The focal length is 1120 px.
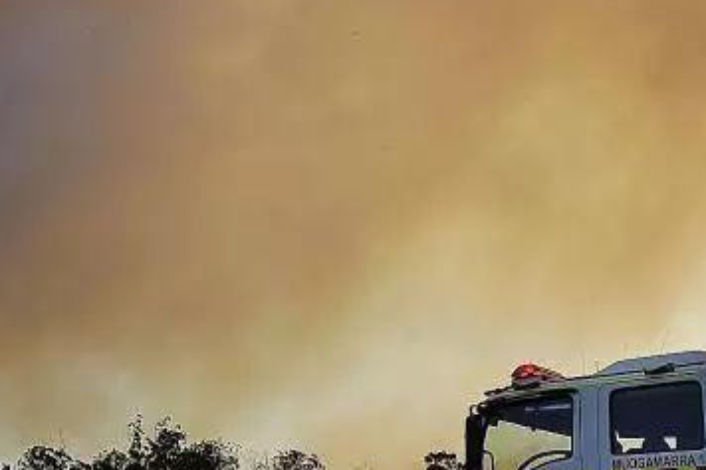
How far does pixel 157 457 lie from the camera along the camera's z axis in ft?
257

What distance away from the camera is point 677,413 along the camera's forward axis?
10786mm

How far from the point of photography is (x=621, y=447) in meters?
10.9

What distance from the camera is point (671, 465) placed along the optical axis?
10626 mm

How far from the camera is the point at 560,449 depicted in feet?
37.1

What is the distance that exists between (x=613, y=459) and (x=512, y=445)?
1.13m

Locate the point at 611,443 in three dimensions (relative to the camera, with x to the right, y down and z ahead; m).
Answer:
(2.45, 1.99, 10.98)

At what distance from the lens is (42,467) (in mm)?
78148

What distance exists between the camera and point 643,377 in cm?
1103

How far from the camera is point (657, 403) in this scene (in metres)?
10.9

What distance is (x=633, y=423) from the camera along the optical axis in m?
11.0

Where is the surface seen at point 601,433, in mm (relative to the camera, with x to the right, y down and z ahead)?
(2378, 1915, 11064)

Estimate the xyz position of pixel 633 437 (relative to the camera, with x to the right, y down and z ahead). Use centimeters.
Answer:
(265, 193, 1095)
